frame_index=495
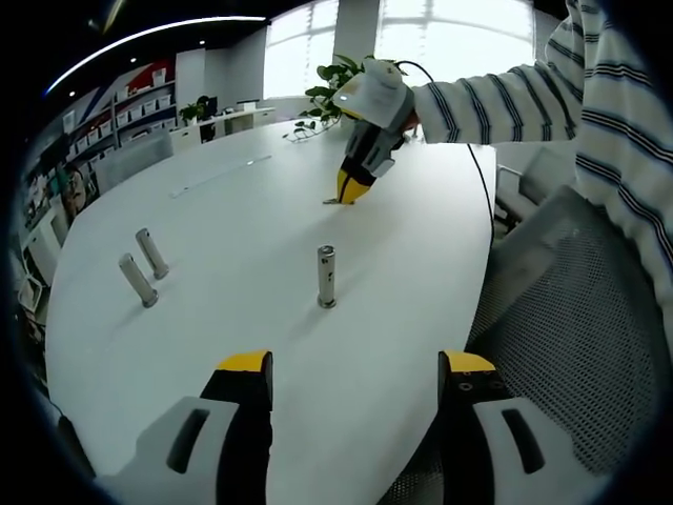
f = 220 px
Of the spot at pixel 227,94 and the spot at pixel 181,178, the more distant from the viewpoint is the spot at pixel 227,94.
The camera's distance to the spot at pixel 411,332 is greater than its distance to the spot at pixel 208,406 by 13.7 centimetres.
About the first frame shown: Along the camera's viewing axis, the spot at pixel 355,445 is 11.4 centimetres out.
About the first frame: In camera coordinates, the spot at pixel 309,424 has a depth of 12.4 centimetres.
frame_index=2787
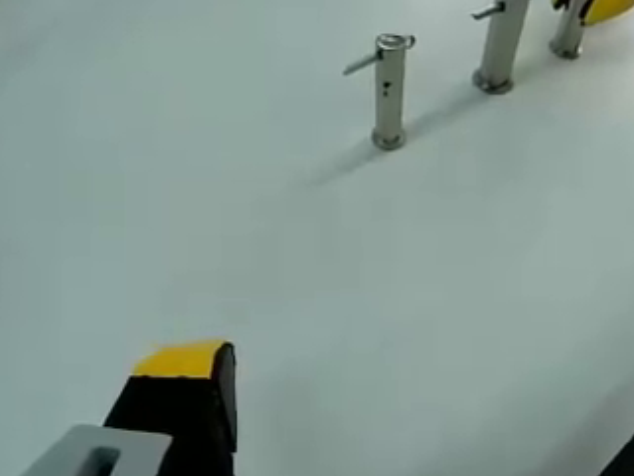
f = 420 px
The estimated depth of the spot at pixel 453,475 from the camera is 13.3 centimetres.
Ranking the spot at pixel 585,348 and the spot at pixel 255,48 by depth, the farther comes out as the spot at pixel 255,48.
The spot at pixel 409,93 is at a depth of 23.6 centimetres.
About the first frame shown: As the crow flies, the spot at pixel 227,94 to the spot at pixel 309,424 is 584.5 centimetres.
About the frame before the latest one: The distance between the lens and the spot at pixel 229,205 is 33.6 centimetres.
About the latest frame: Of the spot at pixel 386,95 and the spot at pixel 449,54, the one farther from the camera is the spot at pixel 449,54.
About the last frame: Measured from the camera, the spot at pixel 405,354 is 16.0 centimetres away.
